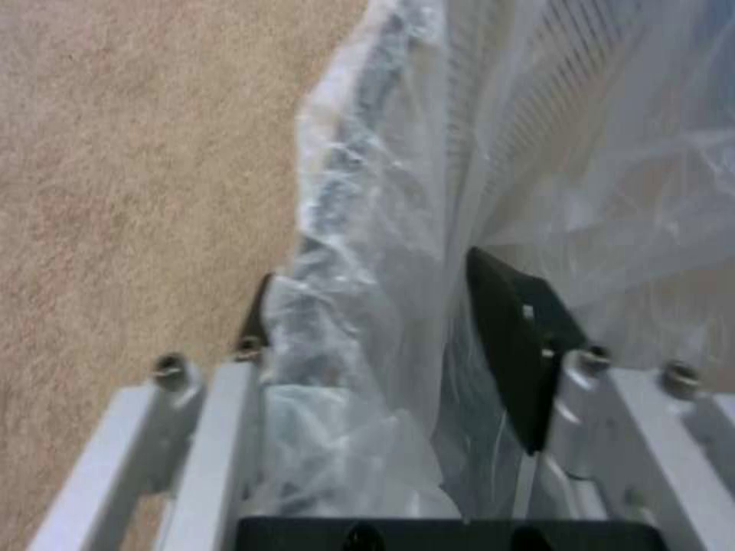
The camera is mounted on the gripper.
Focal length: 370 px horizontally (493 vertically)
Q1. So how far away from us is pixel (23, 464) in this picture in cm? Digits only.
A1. 31.0

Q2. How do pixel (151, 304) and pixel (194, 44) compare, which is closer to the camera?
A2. pixel (151, 304)

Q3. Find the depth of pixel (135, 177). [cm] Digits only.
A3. 37.7

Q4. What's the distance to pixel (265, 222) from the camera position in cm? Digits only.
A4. 36.2

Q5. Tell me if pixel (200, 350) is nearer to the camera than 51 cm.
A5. yes

